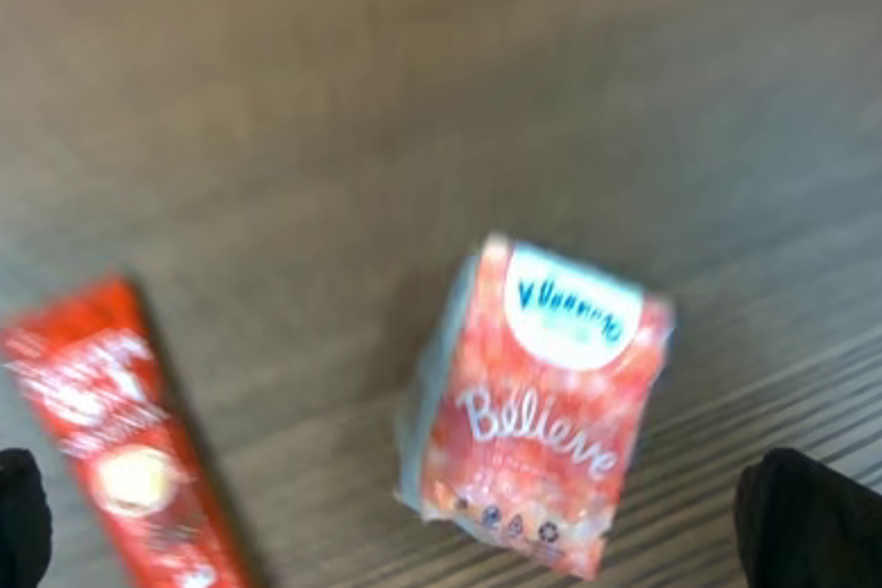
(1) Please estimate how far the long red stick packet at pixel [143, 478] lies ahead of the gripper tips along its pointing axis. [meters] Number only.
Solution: 0.067
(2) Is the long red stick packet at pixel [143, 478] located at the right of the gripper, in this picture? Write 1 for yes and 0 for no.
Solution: 0
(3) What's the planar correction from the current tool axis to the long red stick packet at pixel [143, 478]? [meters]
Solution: 0.065 left, then 0.065 down
